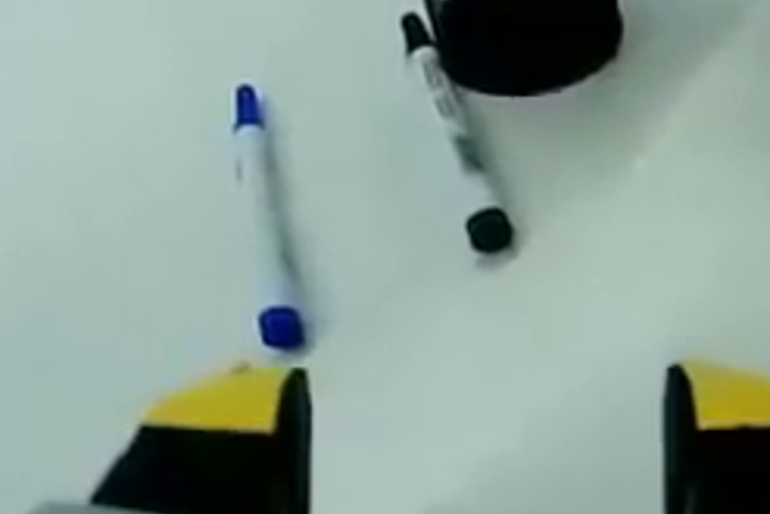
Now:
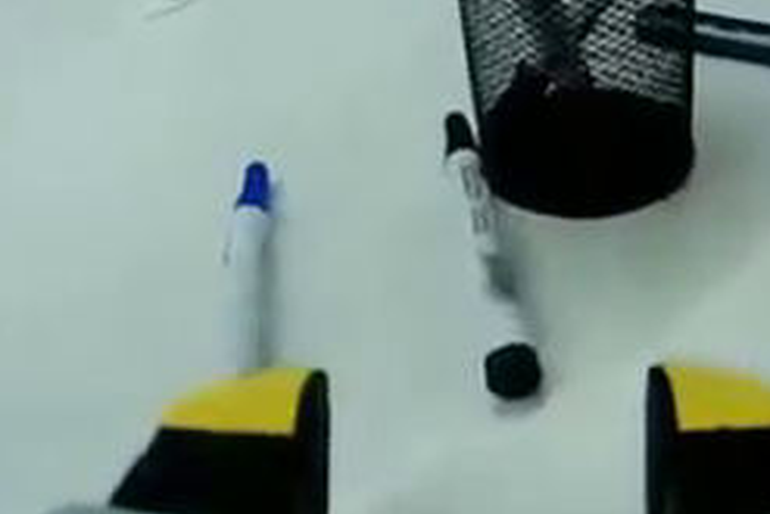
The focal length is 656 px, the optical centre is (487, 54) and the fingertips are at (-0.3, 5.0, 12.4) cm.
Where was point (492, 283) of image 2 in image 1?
[463, 160]
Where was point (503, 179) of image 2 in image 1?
[459, 67]
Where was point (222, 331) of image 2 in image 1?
[247, 240]
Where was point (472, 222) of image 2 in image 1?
[438, 109]
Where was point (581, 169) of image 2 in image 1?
[524, 51]
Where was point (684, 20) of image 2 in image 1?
out of view
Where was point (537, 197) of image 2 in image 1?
[490, 80]
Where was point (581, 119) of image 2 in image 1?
[520, 7]
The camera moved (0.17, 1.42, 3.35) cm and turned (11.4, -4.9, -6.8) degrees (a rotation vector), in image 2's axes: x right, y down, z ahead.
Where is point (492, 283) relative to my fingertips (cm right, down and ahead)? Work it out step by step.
In image 1: (463, 160)
Lens distortion: too large to triangulate
Estimated depth ≈ 17.1 cm
Right of the camera ≈ 0.1 cm
Down from the camera ≈ 6.3 cm
From the fingertips = (right, down, depth) − fingertips = (0.1, 6.3, 17.1) − (-0.3, 5.0, 12.4) = (0.4, 1.3, 4.7) cm
If I closed now, would that point be between the fingertips? no
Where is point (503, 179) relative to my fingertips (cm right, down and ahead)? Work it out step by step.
In image 1: (459, 67)
Lens distortion: too large to triangulate
Estimated depth ≈ 22.0 cm
Right of the camera = (x − centre x) × depth ÷ focal length = (503 − 487) × 22.0 ÷ 656 = 0.5 cm
Down from the camera = (y − centre y) × depth ÷ focal length = (179 − 54) × 22.0 ÷ 656 = 4.2 cm
From the fingertips = (right, down, depth) − fingertips = (0.5, 4.2, 22.0) − (-0.3, 5.0, 12.4) = (0.8, -0.8, 9.6) cm
If I closed now, would that point be between the fingertips? no
